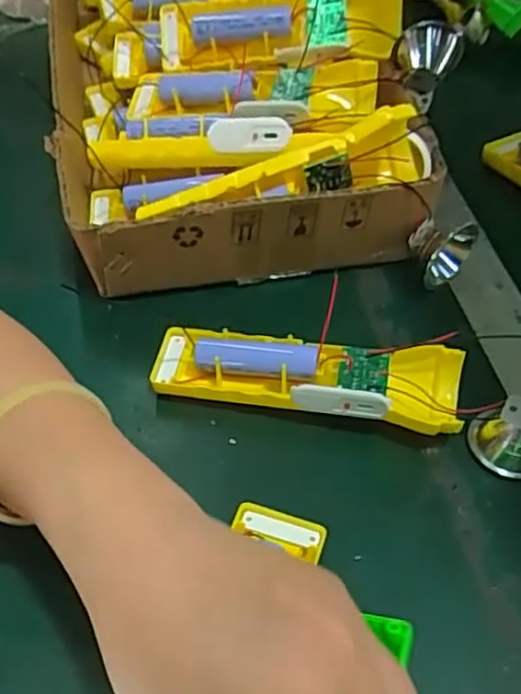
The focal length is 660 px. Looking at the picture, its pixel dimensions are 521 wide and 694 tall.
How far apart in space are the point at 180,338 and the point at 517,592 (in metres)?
0.219

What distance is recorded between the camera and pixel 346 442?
0.355 meters

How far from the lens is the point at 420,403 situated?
1.138 ft

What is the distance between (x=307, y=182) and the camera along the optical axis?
1.301 feet

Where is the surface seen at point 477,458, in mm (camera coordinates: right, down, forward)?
(113, 61, 348)

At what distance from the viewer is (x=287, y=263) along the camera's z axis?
426 millimetres

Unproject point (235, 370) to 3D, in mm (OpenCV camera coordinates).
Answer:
(-14, 15, 359)

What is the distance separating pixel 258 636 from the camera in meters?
0.172

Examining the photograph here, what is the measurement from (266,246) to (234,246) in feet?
0.065

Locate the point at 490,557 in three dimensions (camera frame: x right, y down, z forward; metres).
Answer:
(0.109, 0.102, 0.310)

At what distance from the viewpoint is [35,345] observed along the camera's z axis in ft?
0.969

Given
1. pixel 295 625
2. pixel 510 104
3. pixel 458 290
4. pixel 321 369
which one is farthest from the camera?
pixel 510 104

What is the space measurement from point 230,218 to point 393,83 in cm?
16.0

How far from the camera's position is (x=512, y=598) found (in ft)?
0.973

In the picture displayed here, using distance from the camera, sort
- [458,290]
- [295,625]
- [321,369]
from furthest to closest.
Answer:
[458,290]
[321,369]
[295,625]

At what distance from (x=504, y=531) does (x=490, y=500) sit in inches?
0.69

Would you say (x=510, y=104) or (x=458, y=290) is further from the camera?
(x=510, y=104)

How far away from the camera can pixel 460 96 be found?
2.293 feet

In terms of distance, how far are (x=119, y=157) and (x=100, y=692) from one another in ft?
1.038

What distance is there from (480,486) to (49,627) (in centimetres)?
22.2

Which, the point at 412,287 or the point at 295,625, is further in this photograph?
the point at 412,287

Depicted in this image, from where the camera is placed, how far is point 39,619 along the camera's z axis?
282 mm
